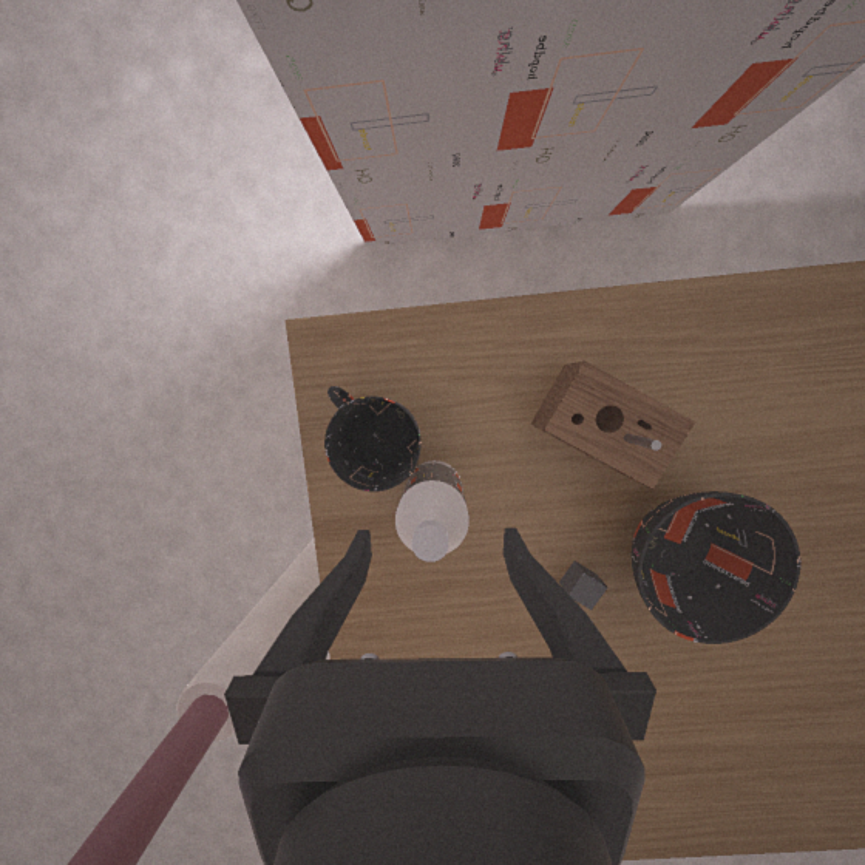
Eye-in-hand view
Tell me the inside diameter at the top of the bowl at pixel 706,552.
Approximately 157 mm
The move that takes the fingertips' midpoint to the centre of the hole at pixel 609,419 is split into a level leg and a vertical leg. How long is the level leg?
Approximately 180 mm
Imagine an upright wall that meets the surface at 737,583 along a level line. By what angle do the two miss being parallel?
Approximately 26 degrees
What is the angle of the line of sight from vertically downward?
Approximately 7 degrees
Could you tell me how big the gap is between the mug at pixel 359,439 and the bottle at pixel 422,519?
Approximately 7 mm
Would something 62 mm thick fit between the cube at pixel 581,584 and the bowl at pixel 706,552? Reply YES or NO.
NO
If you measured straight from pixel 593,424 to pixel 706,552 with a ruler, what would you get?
Approximately 241 mm
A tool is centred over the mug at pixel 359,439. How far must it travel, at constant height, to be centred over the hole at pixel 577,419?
Approximately 213 mm
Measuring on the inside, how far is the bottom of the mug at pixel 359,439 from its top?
Approximately 85 mm
